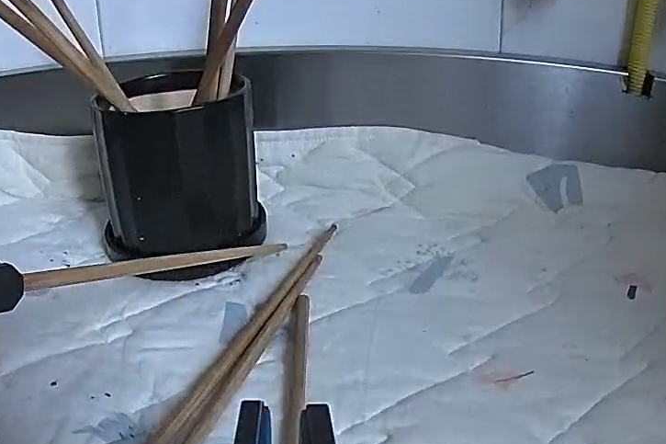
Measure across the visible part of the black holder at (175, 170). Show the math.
True size ~ 9.7 cm
Opposite edges: (101, 178), (253, 159)
Size in the image = sqrt((253 - 101)**2 + (178 - 159)**2) = 153 px
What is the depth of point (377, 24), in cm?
41.2
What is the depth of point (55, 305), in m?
0.33
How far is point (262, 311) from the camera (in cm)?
31.4
